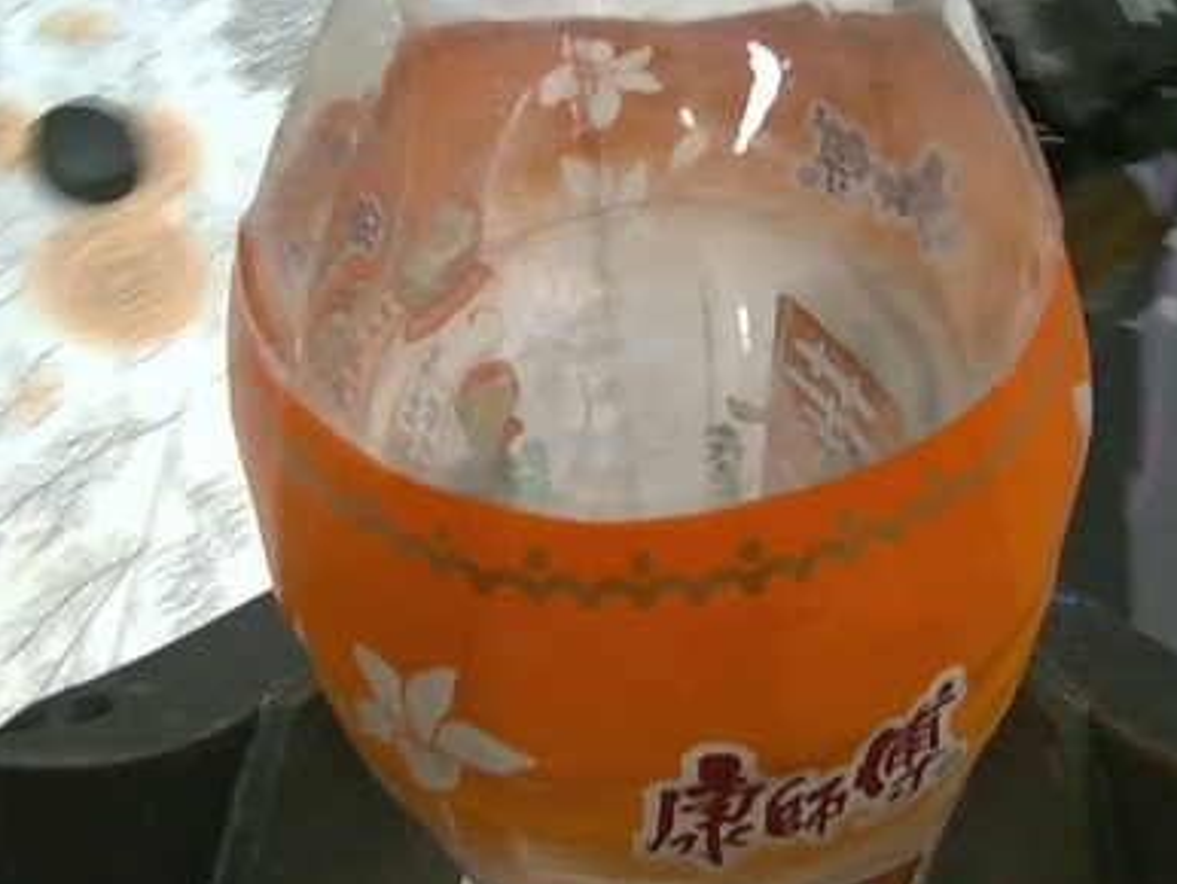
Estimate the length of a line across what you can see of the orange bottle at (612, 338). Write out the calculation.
Actual size: about 5.4 cm
Opposite edges: (233, 338), (1080, 338)
Size in pixels = 1080 - 233 = 847 px
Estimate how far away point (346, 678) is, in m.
0.07
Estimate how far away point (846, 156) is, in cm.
6.9
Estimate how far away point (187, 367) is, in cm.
34.3
